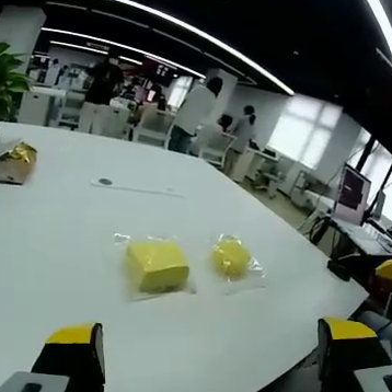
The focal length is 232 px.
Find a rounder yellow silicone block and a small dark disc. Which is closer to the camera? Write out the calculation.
Rounder yellow silicone block: at (232, 257), depth ≈ 45.6 cm
Small dark disc: at (106, 183), depth ≈ 60.1 cm
Comparison: 45.6 < 60.1
Closer: rounder yellow silicone block
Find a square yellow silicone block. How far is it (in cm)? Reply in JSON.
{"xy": [157, 265], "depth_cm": 33.8}
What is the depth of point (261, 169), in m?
4.969
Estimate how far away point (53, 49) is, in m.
3.438
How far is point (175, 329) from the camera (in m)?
0.295
